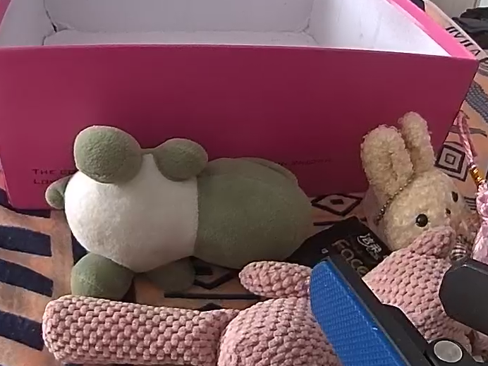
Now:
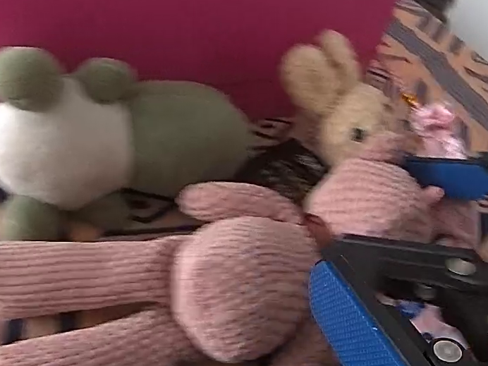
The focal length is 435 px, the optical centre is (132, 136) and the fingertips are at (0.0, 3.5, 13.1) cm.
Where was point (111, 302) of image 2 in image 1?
[159, 362]
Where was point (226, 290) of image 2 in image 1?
out of view
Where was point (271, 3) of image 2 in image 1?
[346, 90]
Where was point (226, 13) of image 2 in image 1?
[301, 99]
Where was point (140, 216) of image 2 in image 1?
[203, 282]
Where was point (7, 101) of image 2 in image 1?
[88, 174]
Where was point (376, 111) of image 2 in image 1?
[441, 199]
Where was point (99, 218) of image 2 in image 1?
[164, 281]
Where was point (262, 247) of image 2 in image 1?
[297, 331]
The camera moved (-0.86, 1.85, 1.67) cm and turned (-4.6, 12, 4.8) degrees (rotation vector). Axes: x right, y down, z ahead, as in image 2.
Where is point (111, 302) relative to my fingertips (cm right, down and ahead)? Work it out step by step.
In image 1: (159, 362)
Lens distortion: too large to triangulate
Estimated depth ≈ 15.0 cm
Right of the camera ≈ -0.8 cm
Down from the camera ≈ 6.1 cm
From the fingertips = (right, down, depth) - fingertips = (-0.8, 6.1, 15.0) - (0.0, 3.5, 13.1) = (-0.8, 2.6, 1.9) cm
Between the fingers? no
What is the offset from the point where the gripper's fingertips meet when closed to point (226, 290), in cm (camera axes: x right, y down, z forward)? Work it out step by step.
In image 1: out of view, so can't triangulate
Estimated depth ≈ 13.6 cm
Right of the camera ≈ 3.1 cm
Down from the camera ≈ 5.1 cm
From the fingertips = (right, down, depth) - fingertips = (3.1, 5.1, 13.6) - (0.0, 3.5, 13.1) = (3.1, 1.6, 0.5) cm
Between the fingers? maybe
